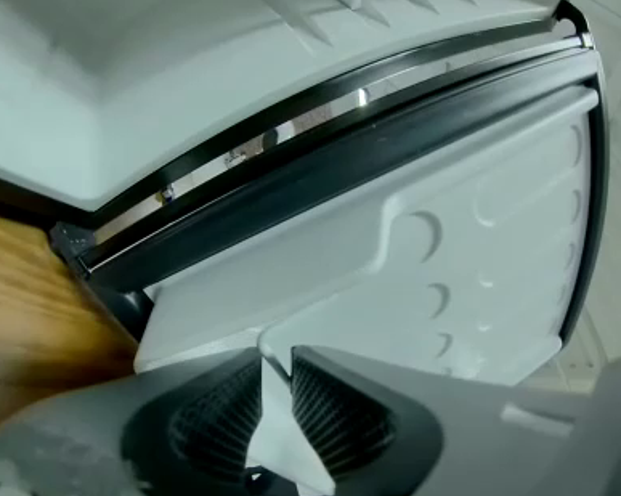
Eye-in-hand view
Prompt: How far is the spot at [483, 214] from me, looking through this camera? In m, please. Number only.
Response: 0.156

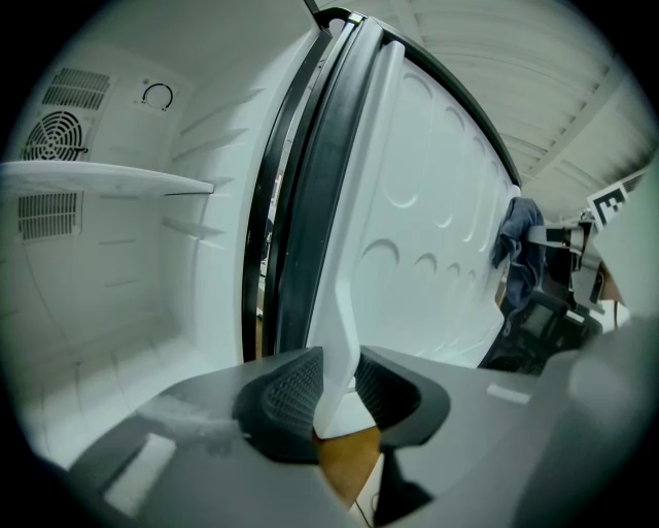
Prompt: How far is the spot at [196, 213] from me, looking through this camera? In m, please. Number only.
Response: 0.107

